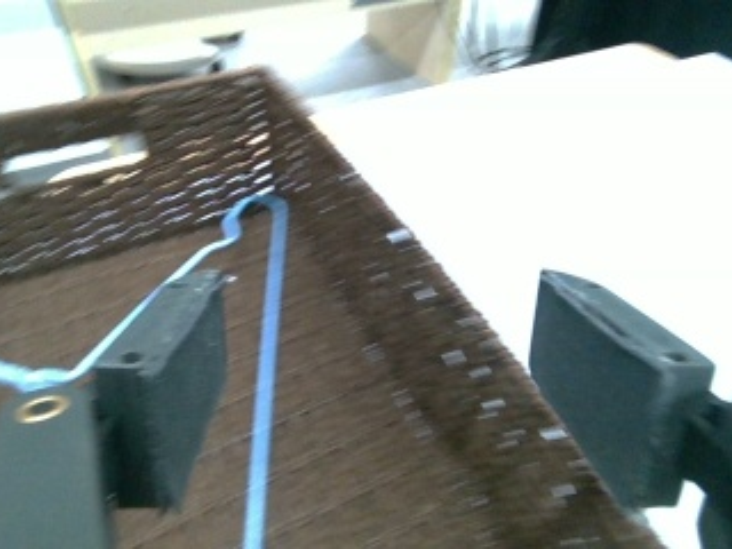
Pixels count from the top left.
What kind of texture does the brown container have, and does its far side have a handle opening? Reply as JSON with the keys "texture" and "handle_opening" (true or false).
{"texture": "woven", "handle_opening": true}
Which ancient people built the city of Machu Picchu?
The Inca built Machu Picchu in the 15th century.
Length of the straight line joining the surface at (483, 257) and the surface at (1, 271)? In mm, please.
About 352 millimetres.
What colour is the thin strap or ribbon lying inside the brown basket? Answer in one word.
Blue
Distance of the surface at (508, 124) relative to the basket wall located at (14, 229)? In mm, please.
About 467 millimetres.
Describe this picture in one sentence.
A gripper with two dark fingers is held over a brown woven basket with a blue strip inside it, next to a white surface.
